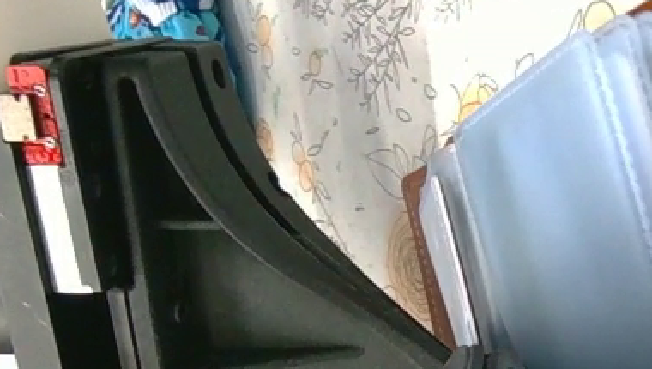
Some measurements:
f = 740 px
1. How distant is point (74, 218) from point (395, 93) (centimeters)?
10.1
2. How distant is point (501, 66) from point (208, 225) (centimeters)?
8.1
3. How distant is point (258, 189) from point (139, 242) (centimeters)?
3.5
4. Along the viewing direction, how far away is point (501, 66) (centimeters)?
18.7
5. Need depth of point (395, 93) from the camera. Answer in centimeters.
23.1
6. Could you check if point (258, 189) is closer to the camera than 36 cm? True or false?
True.
